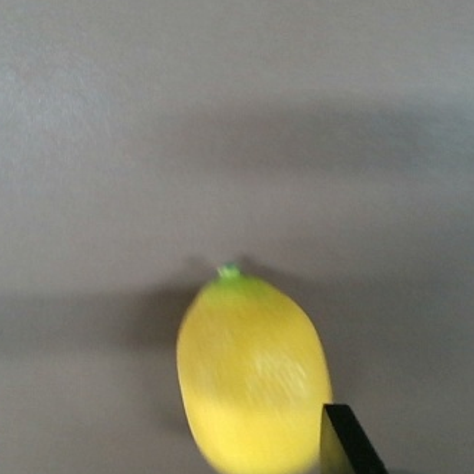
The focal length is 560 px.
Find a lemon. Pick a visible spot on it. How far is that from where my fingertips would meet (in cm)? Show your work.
Where the fingertips would meet: at (157, 430), depth ~ 16.4 cm
Lemon: at (250, 358), depth ~ 21.2 cm
Forward = object depth - fingertip depth = 21.2 - 16.4 = 4.8 cm
Right of the fingertips ~ 3.2 cm
Down from the fingertips ~ -1.0 cm
Straight-line distance = sqrt(forward**2 + right**2 + down**2) = sqrt(4.8**2 + 3.2**2 + (-1.0)**2) = 5.9 cm
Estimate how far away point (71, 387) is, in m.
0.272
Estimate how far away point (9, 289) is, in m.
0.263
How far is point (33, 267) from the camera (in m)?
0.261
